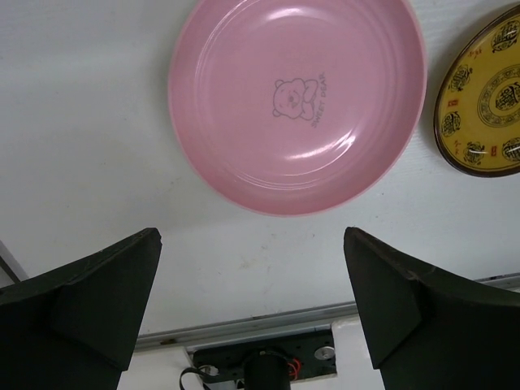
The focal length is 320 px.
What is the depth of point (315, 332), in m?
0.440
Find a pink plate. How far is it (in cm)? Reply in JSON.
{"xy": [297, 98], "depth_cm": 26.2}
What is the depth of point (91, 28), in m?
0.239
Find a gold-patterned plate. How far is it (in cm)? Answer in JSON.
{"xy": [484, 98], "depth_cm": 27.7}
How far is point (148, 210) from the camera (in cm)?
32.4
